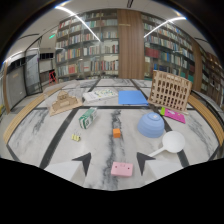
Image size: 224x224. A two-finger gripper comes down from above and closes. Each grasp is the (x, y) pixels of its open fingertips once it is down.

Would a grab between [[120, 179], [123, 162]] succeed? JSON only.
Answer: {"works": true}

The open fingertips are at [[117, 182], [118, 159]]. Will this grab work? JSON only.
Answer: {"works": true}

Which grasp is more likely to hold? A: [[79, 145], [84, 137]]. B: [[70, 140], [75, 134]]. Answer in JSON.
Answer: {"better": "B", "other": "misses"}

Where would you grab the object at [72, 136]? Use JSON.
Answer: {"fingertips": [[73, 141], [78, 135]]}

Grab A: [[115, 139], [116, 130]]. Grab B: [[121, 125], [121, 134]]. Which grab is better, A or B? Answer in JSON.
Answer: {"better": "A", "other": "finger_hits_object"}

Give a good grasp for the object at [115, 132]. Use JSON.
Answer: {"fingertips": [[111, 134], [122, 134]]}

